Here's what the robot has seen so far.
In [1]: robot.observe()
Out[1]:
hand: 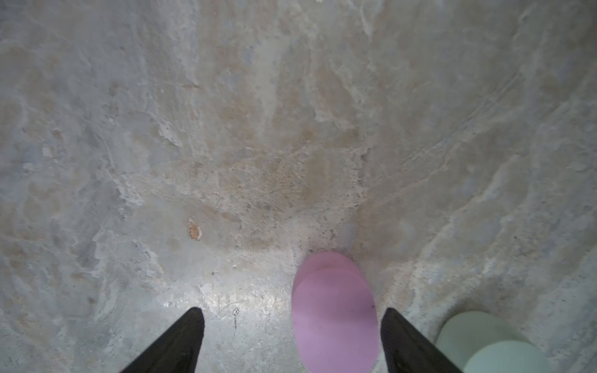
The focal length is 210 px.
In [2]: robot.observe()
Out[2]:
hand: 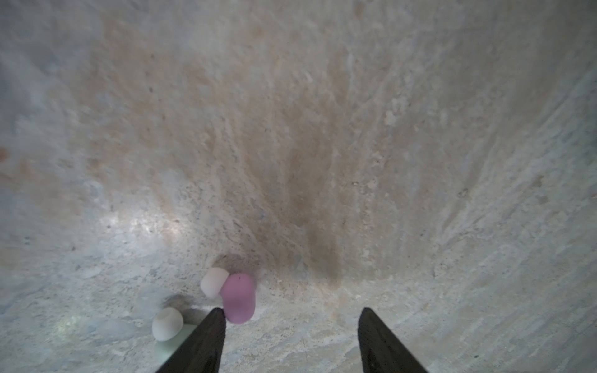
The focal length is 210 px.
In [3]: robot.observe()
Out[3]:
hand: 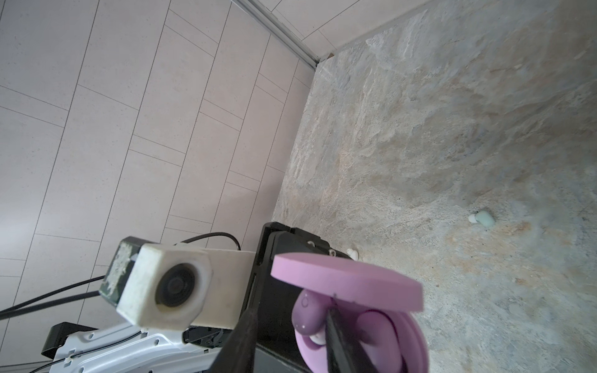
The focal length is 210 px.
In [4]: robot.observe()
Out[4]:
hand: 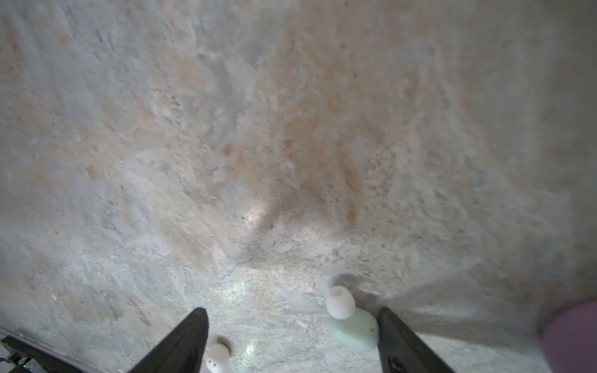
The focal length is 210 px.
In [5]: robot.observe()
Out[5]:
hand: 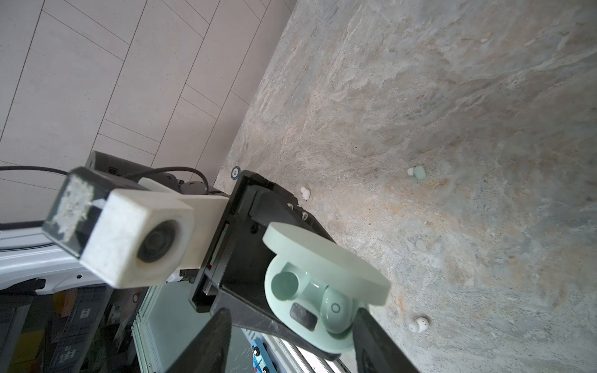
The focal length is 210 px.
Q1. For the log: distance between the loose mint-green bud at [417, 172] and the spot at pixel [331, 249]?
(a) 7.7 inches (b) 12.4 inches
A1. b

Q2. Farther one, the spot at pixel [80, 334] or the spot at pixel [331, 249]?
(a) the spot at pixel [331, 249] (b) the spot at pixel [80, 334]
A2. b

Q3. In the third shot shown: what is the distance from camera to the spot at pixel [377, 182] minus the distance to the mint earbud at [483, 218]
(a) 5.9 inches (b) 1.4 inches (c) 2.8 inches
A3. a

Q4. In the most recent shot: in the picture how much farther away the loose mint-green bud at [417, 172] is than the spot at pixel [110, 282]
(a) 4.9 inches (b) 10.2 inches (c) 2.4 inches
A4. b

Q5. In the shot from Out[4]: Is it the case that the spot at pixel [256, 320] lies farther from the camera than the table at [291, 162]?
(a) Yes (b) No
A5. a

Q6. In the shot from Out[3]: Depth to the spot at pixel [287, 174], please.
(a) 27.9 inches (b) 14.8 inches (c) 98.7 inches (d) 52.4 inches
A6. a

